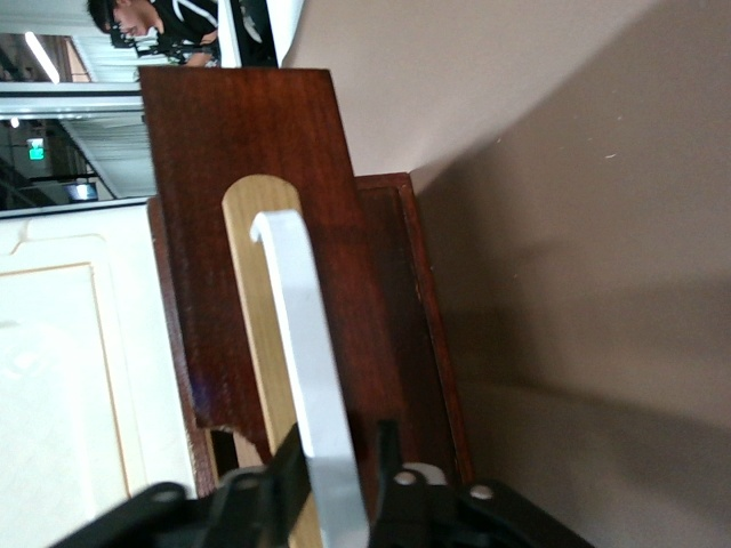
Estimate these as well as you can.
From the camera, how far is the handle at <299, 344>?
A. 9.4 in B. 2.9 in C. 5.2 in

C

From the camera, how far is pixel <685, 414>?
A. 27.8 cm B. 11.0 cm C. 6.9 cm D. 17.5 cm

D

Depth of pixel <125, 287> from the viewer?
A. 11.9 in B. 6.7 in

A

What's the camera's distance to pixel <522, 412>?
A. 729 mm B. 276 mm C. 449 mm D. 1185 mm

B

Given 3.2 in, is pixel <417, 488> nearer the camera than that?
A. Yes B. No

B

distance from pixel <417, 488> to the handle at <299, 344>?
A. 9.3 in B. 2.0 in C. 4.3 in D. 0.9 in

B

